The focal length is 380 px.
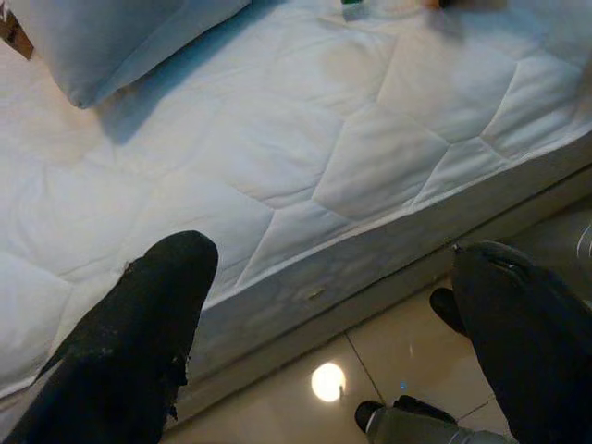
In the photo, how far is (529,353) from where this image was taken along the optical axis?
0.070 m

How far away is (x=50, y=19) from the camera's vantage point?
0.295 meters

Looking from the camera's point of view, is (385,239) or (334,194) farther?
(385,239)

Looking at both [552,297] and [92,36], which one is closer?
[552,297]

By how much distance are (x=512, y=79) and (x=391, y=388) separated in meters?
0.656

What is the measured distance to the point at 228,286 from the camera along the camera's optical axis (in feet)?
1.224

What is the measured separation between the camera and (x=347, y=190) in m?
0.367

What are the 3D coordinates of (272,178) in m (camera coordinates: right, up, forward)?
(-0.025, 0.042, 0.356)

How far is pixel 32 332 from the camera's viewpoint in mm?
335

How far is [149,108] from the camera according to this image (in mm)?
384

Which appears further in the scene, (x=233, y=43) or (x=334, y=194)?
(x=233, y=43)

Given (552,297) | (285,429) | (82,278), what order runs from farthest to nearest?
1. (285,429)
2. (82,278)
3. (552,297)

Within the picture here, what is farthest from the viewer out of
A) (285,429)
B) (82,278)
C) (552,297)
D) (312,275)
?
(285,429)

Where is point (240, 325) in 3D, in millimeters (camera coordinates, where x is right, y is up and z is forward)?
(-69, -122, 453)

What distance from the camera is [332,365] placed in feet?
2.746

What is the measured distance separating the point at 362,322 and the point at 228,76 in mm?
641

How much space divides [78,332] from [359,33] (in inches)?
15.55

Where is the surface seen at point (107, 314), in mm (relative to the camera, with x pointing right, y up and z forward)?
(-33, -16, 64)

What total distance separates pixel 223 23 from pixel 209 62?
0.054m

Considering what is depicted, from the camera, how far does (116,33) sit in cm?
30.9

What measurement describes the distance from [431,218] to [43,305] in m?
0.407

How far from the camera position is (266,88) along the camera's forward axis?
374 millimetres

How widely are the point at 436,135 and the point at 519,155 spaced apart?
0.375 feet
